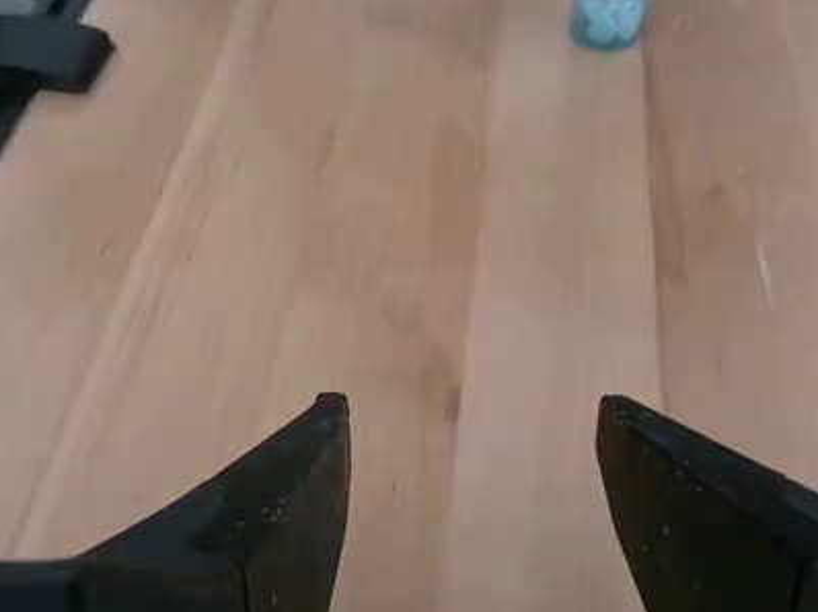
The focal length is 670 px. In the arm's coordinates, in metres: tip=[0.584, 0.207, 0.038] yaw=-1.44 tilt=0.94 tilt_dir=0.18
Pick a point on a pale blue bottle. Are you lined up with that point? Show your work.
Pale blue bottle: pixel (611, 1)
Going straight down, the gripper lands at: (484, 491)
Gap right in the image ≈ 0.045 m
Gap up in the image ≈ 0.140 m
Image right, in the arm's axes = (cos(yaw), sin(yaw)) = (cos(-1.44), sin(-1.44)) = (0.130, -0.991)
Image up, in the arm's axes = (-sin(yaw), cos(yaw)) = (0.991, 0.130)
Move = gap right × image right + gap up × image up = 0.045 × (0.130, -0.991) + 0.140 × (0.991, 0.130) = (0.145, -0.026) m
New position = tip + move = (0.584, 0.207) + (0.145, -0.026) = (0.729, 0.181) m
Length of the move = √(0.145² + (-0.026)²) = 0.147 m
Lined up (within 0.02 m)? 0.147 ≥ 0.02, so no
